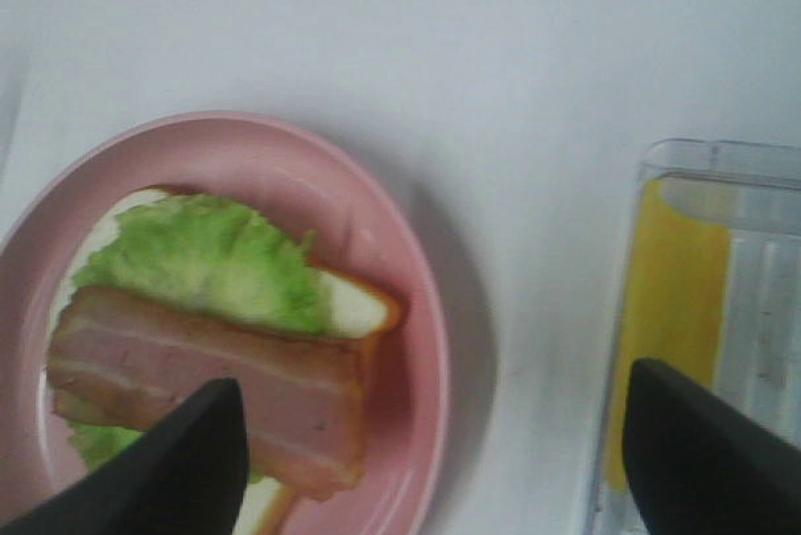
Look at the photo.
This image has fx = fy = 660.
Aligning the TCP with the pink ham slice at x=127, y=356 requires a shift to the left.
Depth-wise, along the approach, the pink ham slice at x=127, y=356 lies in front of the fingers by 12 cm.
